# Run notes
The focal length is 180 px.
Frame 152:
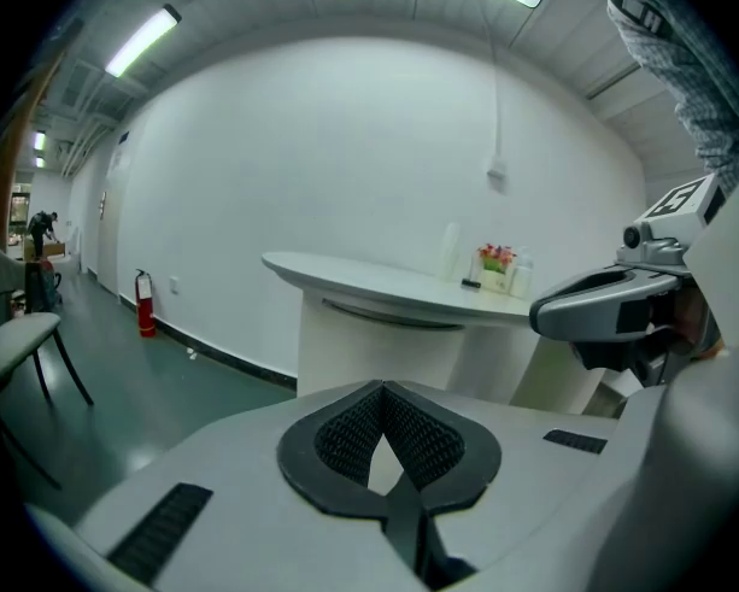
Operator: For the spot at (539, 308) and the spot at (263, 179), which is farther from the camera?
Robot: spot at (263, 179)
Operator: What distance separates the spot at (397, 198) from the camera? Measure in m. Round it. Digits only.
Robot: 0.70
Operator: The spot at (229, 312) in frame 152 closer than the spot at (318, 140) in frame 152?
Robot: no
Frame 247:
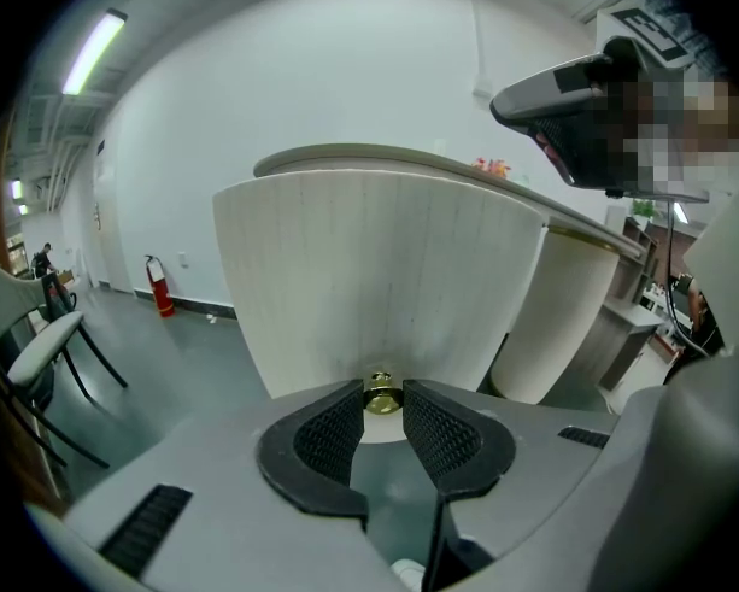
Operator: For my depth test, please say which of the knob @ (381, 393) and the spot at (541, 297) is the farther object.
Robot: spot at (541, 297)
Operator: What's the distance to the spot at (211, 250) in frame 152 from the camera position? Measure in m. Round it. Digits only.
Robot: 0.80
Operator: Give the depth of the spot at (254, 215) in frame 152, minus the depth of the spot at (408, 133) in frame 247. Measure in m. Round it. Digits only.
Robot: 0.17
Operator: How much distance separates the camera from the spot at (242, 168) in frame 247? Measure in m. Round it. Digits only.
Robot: 0.69
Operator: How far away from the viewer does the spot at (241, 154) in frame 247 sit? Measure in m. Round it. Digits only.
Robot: 0.66
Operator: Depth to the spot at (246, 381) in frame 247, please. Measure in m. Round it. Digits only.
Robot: 0.75
